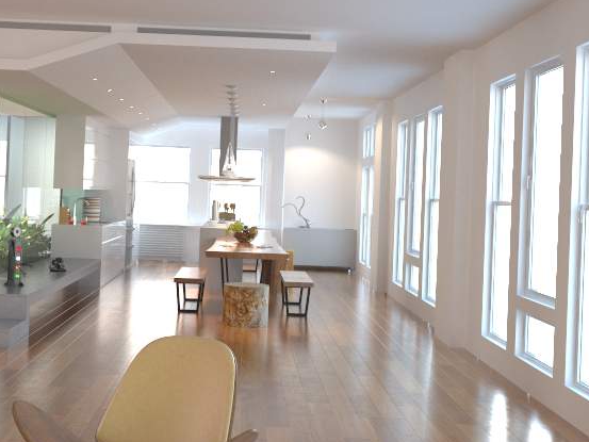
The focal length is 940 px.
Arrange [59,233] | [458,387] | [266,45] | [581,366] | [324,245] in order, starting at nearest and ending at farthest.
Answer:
[581,366]
[458,387]
[266,45]
[59,233]
[324,245]

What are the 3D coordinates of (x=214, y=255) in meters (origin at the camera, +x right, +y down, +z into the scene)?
(-0.84, 0.36, 9.90)

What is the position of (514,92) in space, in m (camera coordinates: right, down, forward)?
(1.79, -1.05, 7.68)

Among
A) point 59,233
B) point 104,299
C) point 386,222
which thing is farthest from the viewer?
point 386,222

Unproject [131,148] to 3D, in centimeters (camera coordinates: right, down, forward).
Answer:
(-266, -118, 1533)

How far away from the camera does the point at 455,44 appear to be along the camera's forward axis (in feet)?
27.2

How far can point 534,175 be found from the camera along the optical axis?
22.9 ft

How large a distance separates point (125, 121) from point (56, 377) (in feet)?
24.8

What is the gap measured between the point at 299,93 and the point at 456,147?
2.94 m

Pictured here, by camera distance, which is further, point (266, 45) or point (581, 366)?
point (266, 45)

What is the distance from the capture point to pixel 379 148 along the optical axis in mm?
13508

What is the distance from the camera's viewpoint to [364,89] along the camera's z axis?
1212cm

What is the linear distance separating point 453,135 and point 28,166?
5099mm

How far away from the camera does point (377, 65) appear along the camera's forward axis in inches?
386

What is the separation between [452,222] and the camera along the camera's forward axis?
28.7ft

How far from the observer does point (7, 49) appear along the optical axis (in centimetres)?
776

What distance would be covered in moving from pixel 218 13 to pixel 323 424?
330cm

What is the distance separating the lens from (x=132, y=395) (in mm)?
3796

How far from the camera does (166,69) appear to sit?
932 cm

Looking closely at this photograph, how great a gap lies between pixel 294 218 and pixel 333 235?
84 cm

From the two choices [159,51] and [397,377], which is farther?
[159,51]

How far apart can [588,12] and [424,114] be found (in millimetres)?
5151

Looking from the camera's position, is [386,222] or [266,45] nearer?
[266,45]
